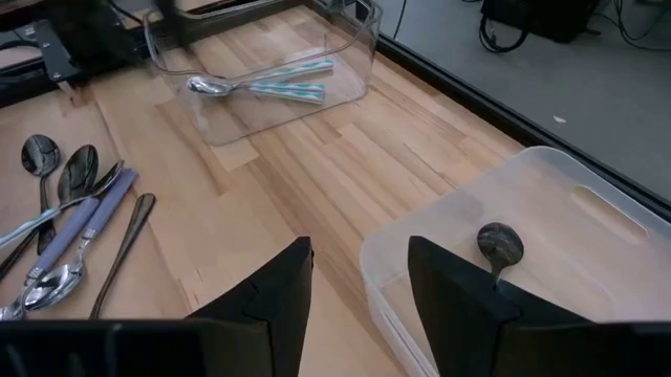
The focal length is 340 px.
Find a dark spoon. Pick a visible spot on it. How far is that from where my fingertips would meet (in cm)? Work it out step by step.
Where the fingertips would meet: at (365, 247), depth: about 10.9 cm
Dark spoon: at (501, 246), depth: about 29.9 cm
Forward = object depth - fingertip depth = 29.9 - 10.9 = 19.0 cm
Right of the fingertips: about 13.9 cm
Down from the fingertips: about 3.2 cm
Total distance = sqrt(forward^2 + right^2 + down^2) = sqrt(19.0^2 + 13.9^2 + 3.2^2) = 23.8 cm
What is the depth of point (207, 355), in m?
0.034
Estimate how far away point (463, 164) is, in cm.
38.0
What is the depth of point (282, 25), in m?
0.597
